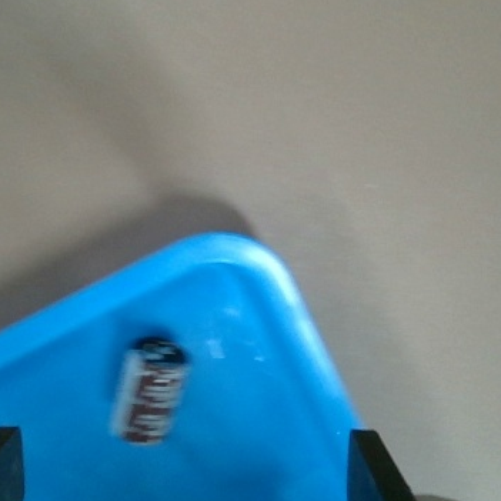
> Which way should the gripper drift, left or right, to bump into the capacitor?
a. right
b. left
b
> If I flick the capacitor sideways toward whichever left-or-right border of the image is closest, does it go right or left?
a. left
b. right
a
